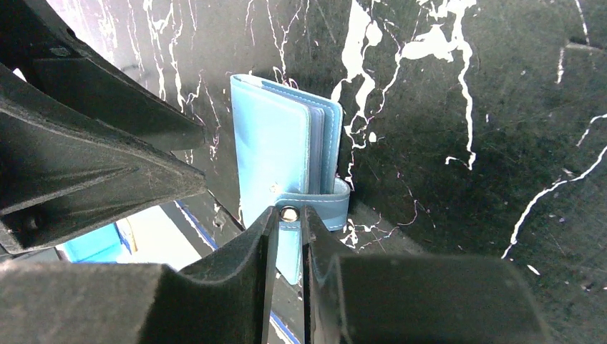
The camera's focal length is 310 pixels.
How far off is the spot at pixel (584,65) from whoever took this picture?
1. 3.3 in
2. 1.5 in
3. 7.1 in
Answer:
1.
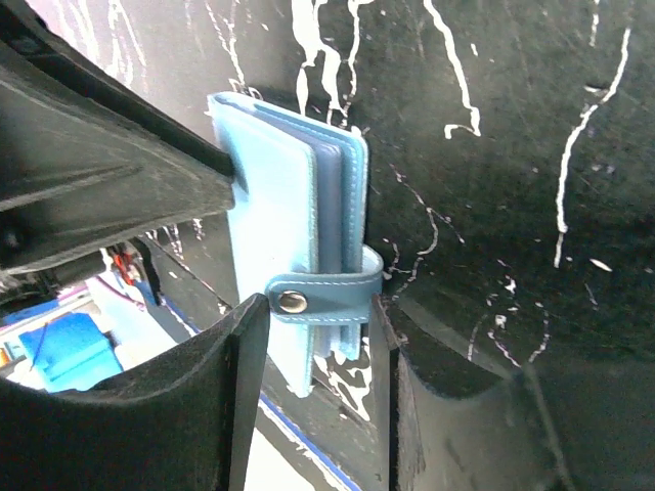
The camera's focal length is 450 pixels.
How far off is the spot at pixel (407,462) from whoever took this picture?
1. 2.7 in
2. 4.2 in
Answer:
1.
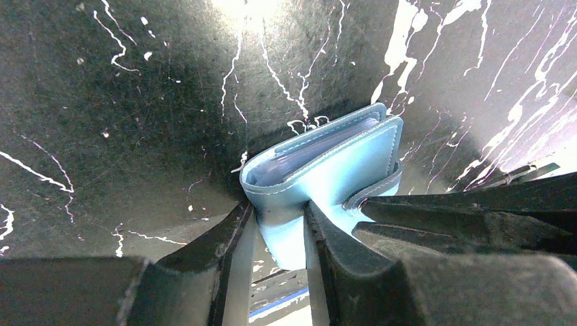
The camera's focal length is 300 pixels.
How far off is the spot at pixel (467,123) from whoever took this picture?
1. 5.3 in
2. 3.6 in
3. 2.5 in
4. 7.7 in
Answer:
4.
